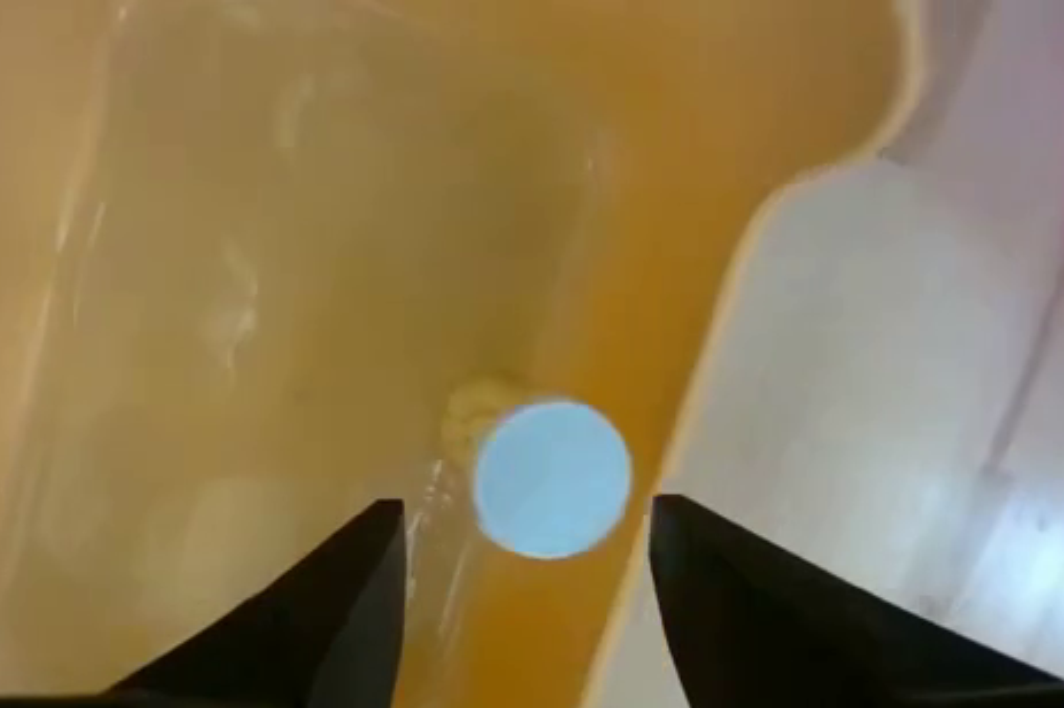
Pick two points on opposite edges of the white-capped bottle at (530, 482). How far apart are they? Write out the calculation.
True span ≈ 2.6 cm
Edges: (515, 552), (550, 395)
Span in pixels = √((550 − 515)² + (552 − 395)²) = 161 px
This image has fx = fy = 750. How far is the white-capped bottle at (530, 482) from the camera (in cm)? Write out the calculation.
Distance = focal length × true span ÷ span in pixels = 750 × 2.6 ÷ 161 = 12.1 cm
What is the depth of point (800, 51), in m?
0.114
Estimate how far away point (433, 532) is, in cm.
18.3
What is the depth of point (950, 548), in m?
0.217
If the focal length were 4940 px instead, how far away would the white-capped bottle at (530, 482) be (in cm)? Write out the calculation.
Distance = focal length × true span ÷ span in pixels = 4940 × 2.6 ÷ 161 = 79.8 cm
